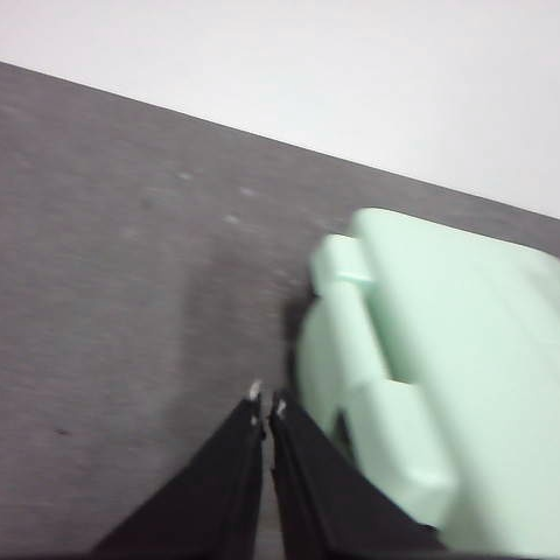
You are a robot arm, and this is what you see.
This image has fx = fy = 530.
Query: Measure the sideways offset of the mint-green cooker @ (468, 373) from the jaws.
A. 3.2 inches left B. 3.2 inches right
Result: B. 3.2 inches right
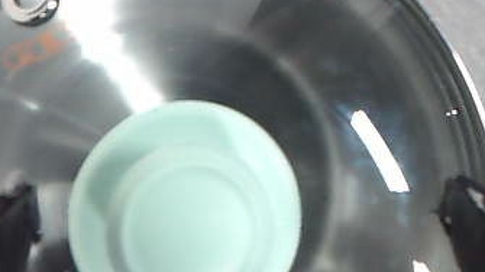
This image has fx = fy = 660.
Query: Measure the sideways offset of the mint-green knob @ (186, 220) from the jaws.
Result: 0.4 inches left
